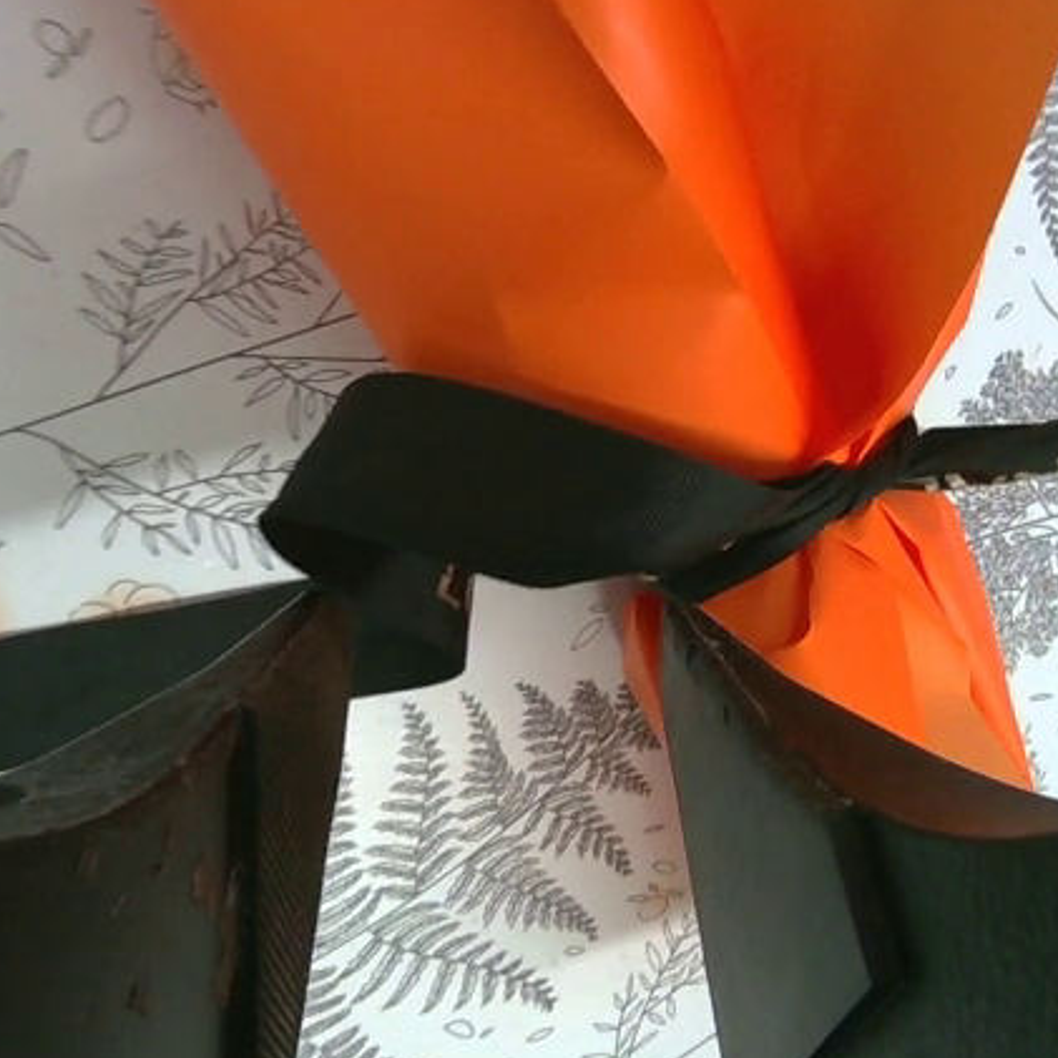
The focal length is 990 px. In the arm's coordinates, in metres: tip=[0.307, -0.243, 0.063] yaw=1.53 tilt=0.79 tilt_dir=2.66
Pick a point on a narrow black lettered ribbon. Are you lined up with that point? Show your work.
Narrow black lettered ribbon: at (433, 483)
Where the gripper would land, going straight down: (470, 594)
Offset right in the picture ≈ -0.012 m
Offset up in the picture ≈ 0.022 m
Picture right, in the arm's axes = (cos(yaw), sin(yaw)) = (cos(1.53), sin(1.53)) = (0.041, 0.999)
Picture up, in the arm's axes = (-sin(yaw), cos(yaw)) = (-0.999, 0.041)
Move = offset right · picture right + offset up · picture up = -0.012 · (0.041, 0.999) + 0.022 · (-0.999, 0.041) = (-0.022, -0.011) m
Goal = tip + move = (0.307, -0.243) + (-0.022, -0.011) = (0.285, -0.254) m
Length of the move = √((-0.022)² + (-0.011)²) = 0.025 m
Lined up (within 0.02 m)? 0.025 ≥ 0.02, so no
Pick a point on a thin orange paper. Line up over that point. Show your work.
Thin orange paper: at (649, 162)
Where the gripper would land, going straight down: (470, 594)
Offset right in the picture ≈ 0.009 m
Offset up in the picture ≈ 0.062 m
Picture right, in the arm's axes = (cos(yaw), sin(yaw)) = (cos(1.53), sin(1.53)) = (0.041, 0.999)
Picture up, in the arm's axes = (-sin(yaw), cos(yaw)) = (-0.999, 0.041)
Move = offset right · picture right + offset up · picture up = 0.009 · (0.041, 0.999) + 0.062 · (-0.999, 0.041) = (-0.062, 0.012) m
Goal = tip + move = (0.307, -0.243) + (-0.062, 0.012) = (0.245, -0.231) m
Length of the move = √((-0.062)² + 0.012²) = 0.063 m
Already lined up (within 0.02 m)? 0.063 ≥ 0.02, so no
